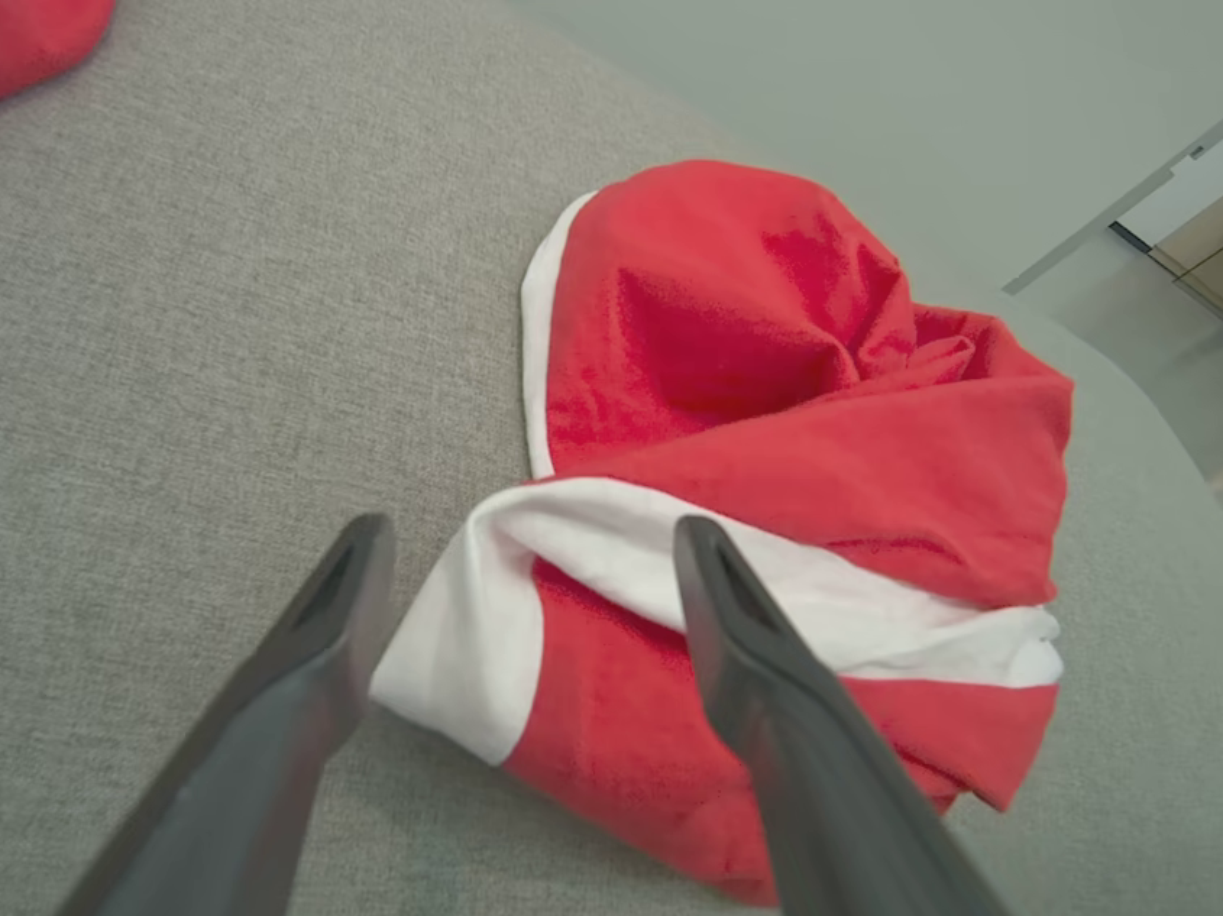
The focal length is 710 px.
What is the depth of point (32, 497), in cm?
13.8
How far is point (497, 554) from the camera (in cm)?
12.7
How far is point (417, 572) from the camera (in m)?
0.167
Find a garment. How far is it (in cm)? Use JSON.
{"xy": [783, 476], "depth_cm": 15.4}
